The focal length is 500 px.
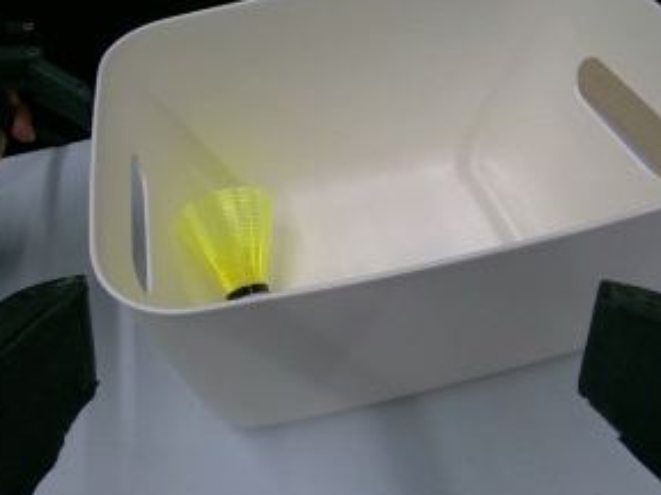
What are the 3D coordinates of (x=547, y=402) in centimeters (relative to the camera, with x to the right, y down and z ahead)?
(11.7, 8.4, 28.0)

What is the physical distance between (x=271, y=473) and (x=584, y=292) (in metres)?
0.173

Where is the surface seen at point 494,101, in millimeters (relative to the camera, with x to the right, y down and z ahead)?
(110, -99, 350)

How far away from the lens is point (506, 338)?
0.232m

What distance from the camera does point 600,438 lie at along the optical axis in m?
0.268

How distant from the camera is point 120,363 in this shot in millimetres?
294

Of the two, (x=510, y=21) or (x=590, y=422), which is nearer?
(x=590, y=422)

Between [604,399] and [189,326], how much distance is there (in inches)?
4.58

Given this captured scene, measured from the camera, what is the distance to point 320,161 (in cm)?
35.7

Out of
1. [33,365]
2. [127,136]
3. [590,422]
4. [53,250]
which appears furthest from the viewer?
[53,250]

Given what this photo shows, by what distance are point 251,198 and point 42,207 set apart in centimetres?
18.9

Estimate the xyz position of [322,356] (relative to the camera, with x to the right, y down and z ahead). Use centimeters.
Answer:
(-0.4, 4.3, 19.8)

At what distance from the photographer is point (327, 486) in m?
0.254

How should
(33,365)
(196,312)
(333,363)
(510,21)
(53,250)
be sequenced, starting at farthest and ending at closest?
(53,250), (510,21), (333,363), (196,312), (33,365)

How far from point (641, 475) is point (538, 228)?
0.502 feet

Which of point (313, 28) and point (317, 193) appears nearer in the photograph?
point (313, 28)

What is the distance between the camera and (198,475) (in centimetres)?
25.6

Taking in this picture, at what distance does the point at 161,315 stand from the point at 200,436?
147 millimetres

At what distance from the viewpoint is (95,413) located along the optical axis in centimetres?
27.6

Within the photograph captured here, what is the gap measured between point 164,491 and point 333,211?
0.682 feet

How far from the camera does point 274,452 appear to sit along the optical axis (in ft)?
0.865

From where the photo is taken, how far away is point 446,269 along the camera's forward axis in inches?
6.36

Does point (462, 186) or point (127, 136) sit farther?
point (462, 186)
